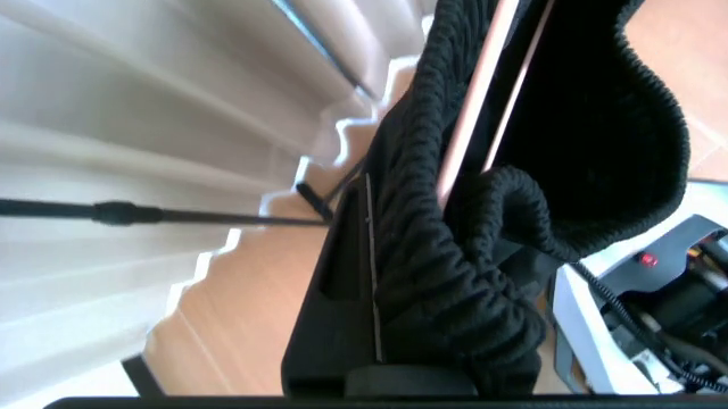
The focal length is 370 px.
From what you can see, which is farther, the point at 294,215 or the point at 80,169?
the point at 294,215

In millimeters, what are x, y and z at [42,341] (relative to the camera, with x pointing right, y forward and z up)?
(-913, 1049, -386)

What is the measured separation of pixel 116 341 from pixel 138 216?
1184 mm

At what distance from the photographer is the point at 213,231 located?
4.097 feet

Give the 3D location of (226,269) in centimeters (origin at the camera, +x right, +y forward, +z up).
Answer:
(-52.8, 145.2, -24.8)

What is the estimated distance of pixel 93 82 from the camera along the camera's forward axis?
1.915 ft

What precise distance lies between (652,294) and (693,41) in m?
0.717

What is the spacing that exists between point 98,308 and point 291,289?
60.1cm

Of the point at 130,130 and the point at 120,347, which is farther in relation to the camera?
the point at 120,347

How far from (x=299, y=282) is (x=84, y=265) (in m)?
0.643

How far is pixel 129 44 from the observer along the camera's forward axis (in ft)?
1.863

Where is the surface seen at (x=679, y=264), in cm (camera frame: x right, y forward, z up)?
(67.0, 76.6, -12.0)

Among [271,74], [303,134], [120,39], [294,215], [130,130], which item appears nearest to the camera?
[120,39]

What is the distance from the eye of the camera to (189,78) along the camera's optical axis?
0.687m

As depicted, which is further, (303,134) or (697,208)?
(303,134)

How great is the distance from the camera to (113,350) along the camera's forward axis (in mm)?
1404

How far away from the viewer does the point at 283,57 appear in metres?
0.842

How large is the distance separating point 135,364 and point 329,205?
3.429 ft

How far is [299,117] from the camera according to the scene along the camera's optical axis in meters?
1.050

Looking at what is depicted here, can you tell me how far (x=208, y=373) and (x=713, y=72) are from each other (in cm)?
189.4

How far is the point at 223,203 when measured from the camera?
1.149m

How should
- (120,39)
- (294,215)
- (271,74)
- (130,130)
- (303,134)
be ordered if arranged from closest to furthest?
(120,39), (130,130), (271,74), (303,134), (294,215)

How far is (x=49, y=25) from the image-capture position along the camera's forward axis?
48.3 centimetres
